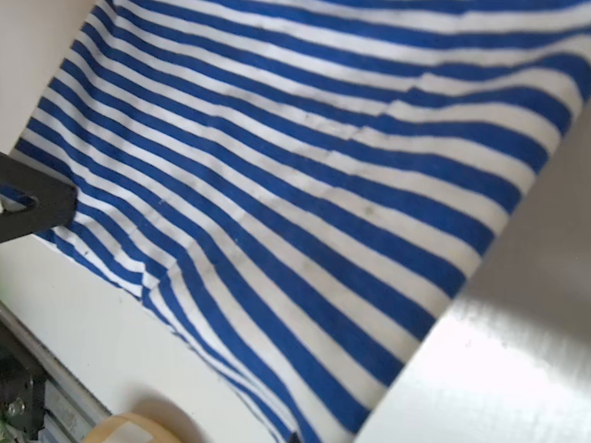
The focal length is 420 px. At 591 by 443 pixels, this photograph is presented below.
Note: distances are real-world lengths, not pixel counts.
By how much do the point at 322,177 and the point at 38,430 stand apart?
1.164 ft

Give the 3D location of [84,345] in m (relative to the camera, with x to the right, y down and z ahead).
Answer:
(-0.151, 0.084, 0.312)

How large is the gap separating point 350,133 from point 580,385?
0.097 m

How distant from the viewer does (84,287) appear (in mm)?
302

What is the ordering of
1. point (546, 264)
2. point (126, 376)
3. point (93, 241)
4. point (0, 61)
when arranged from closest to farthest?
point (546, 264) → point (93, 241) → point (126, 376) → point (0, 61)

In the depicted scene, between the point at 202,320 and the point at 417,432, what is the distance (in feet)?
0.294

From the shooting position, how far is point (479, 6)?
104 millimetres

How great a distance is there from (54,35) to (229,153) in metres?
0.210

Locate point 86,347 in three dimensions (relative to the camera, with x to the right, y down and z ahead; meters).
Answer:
(-0.149, 0.085, 0.311)

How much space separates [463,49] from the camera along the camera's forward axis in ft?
0.352

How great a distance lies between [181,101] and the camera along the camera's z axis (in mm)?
179

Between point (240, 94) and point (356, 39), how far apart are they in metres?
0.052

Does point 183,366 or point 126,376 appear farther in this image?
point 126,376

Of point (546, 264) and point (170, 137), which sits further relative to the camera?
point (170, 137)

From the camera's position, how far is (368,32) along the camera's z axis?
0.410 ft

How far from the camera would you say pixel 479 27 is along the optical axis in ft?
0.343

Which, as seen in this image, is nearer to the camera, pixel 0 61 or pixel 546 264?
pixel 546 264

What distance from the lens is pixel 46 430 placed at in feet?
1.181

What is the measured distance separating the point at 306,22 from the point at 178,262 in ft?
0.300

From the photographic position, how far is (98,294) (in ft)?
0.952

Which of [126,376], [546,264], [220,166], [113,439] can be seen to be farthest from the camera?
[126,376]

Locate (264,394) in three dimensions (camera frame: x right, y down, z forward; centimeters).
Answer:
(-0.7, 3.9, 10.3)

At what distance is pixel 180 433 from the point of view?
0.248 meters
